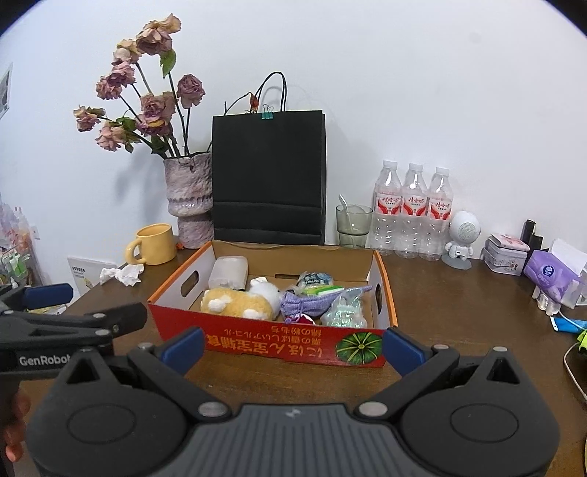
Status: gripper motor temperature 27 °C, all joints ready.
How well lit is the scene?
Brightly and evenly lit
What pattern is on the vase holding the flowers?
A mottled, marble-like pattern
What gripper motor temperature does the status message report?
The gripper motor temperature is 27 °C.
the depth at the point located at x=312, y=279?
About 49.7 cm
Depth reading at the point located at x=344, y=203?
About 65.8 cm
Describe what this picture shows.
A dark tabletop against a white wall holds an open cardboard box of assorted items, a vase of flowers, a black bag, a yellow mug and water bottles, with black gripper parts in the foreground.
